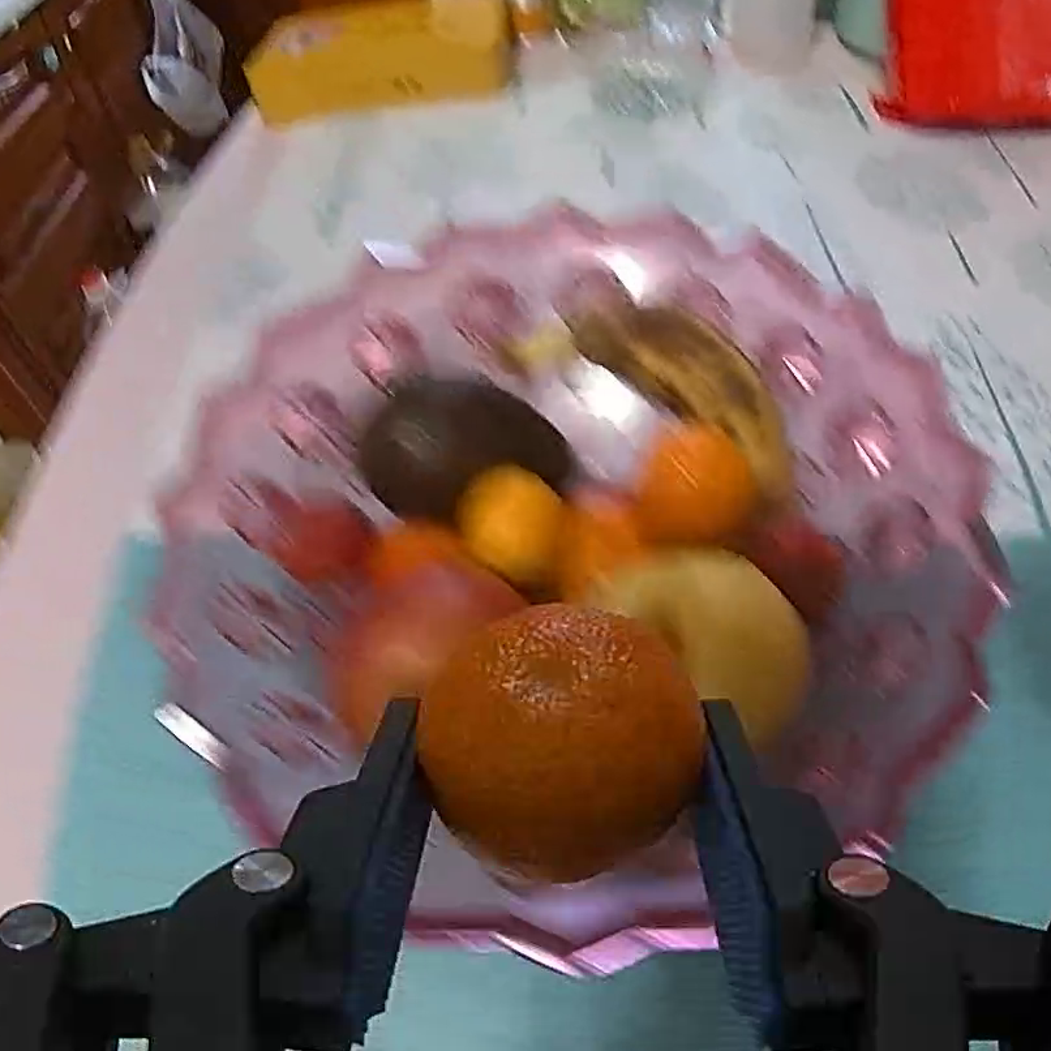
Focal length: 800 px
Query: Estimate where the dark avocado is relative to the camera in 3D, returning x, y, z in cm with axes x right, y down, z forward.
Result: (-3.7, -3.0, 27.0)
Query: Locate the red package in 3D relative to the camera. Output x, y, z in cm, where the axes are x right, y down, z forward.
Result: (31.1, -33.5, 39.5)
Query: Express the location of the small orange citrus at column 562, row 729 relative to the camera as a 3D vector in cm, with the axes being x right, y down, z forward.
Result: (0.2, 2.6, 9.9)
